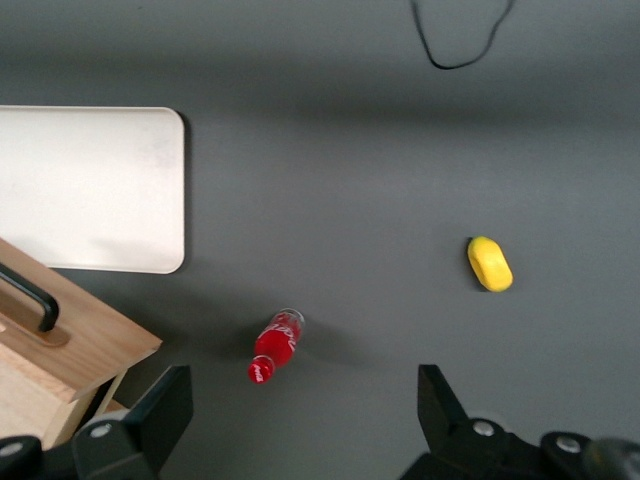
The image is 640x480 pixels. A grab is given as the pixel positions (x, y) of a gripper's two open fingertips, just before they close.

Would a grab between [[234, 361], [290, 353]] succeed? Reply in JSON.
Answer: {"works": true}

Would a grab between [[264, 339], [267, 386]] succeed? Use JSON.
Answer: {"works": true}

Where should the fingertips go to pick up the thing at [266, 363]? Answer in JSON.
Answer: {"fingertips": [[247, 353], [281, 373]]}

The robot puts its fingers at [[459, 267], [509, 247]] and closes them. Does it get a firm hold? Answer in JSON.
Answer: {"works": true}

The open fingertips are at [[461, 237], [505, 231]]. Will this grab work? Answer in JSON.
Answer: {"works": false, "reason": "slips"}

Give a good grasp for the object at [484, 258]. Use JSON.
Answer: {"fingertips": [[463, 275], [509, 252]]}

